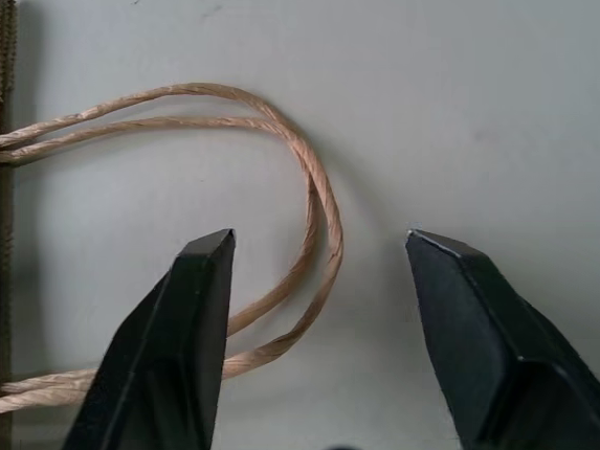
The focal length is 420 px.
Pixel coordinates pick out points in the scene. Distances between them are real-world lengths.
Between the spot at x=390, y=187 and the spot at x=147, y=183, the distance is 7.2 cm.
The z-distance from the camera to the spot at x=390, y=187 is 11.5 cm.
The depth at the spot at x=147, y=183 is 12.5 cm.
Seen from the camera, of the spot at x=328, y=392 and the spot at x=241, y=93 the further one is the spot at x=241, y=93.
